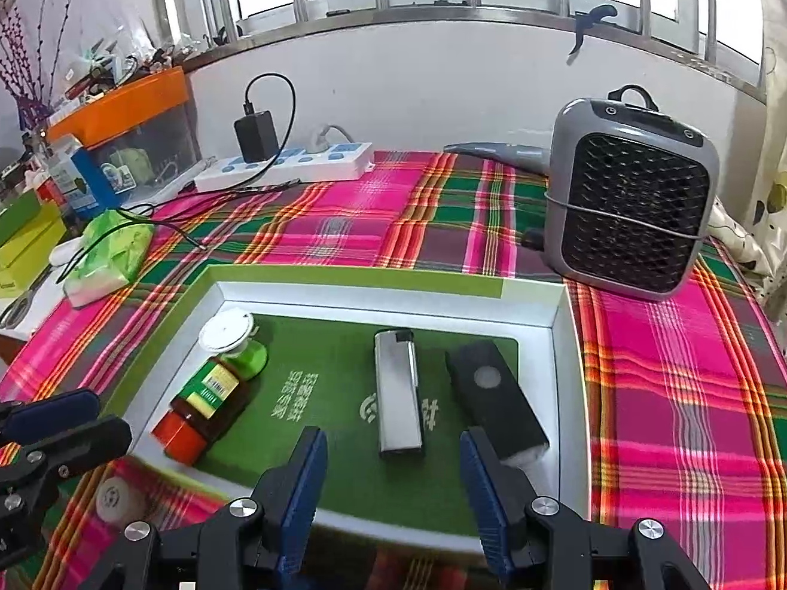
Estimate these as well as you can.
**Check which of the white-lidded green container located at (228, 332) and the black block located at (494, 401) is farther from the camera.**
Probably the white-lidded green container.

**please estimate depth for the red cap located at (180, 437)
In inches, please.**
6.1 in or so.

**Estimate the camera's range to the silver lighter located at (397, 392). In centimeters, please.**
Roughly 18.2 cm from the viewpoint.

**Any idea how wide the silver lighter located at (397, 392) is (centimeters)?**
My estimate is 2.1 cm.

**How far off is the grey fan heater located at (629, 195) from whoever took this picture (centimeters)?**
It's about 17.4 cm away.

